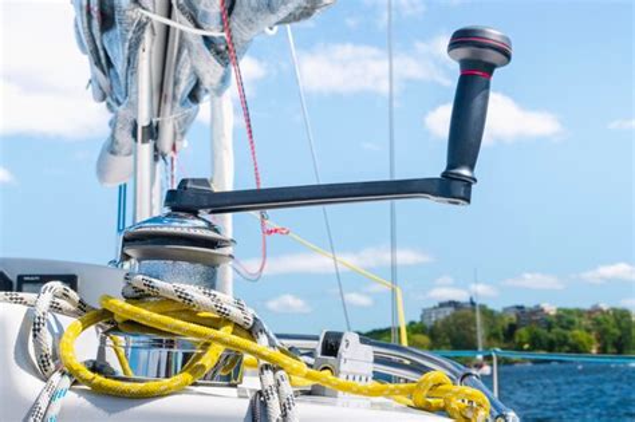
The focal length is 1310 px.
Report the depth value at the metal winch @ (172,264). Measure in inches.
51.2 inches.
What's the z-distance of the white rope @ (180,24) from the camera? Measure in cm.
214.2 centimeters.
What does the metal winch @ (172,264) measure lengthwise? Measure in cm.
16.4 centimeters.
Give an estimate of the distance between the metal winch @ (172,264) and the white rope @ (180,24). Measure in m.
0.918 meters.
